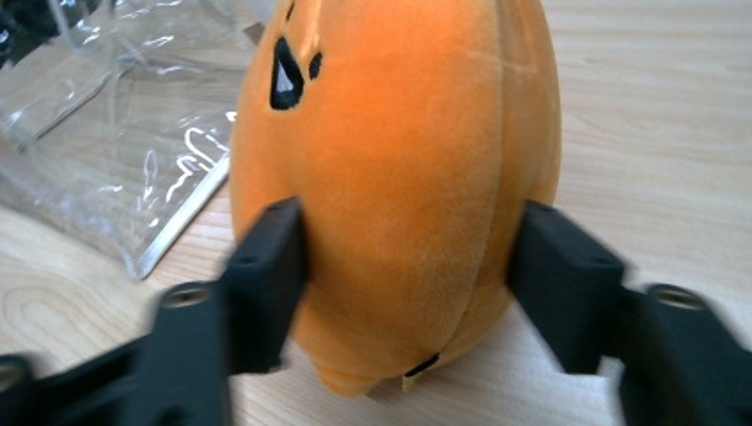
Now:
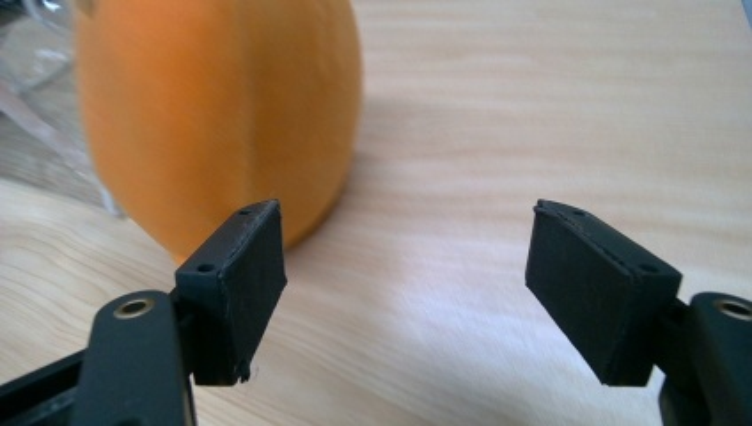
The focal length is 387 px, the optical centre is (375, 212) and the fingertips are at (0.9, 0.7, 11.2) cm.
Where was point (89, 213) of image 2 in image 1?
[111, 271]
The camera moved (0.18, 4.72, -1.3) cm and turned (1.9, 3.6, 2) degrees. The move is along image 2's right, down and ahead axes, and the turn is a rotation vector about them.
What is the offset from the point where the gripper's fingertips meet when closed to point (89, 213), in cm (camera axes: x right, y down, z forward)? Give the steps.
Same point in image 1: (111, 271)
Lens distortion: small
Corrected for the turn = (111, 271) rotated by (-1.9, -3.6, -2) degrees = (75, 297)
Parallax in y = 297 - 213 = 84 px
Pixels from centre = 297 - 212 = 85 px
Depth = (focal length × move down - pixels from centre × move ahead) / parallax = (387 × 4.72 - 85 × (-1.3)) / 84 = (1826.64 - (-110.5)) / 84 = 1937.14 / 84 = 23.1 cm
Right of the camera = (x - centre x) × depth / focal length = (89 - 375) × 23.1 / 387 = -17.1 cm
Down from the camera = (y - centre y) × depth / focal length = (213 - 212) × 23.1 / 387 = 0.1 cm
Offset = (right, down, depth) - fingertips = (-17.1, 0.1, 23.1) - (0.9, 0.7, 11.2) = (-18.0, -0.6, 11.9) cm
Between the fingers? no
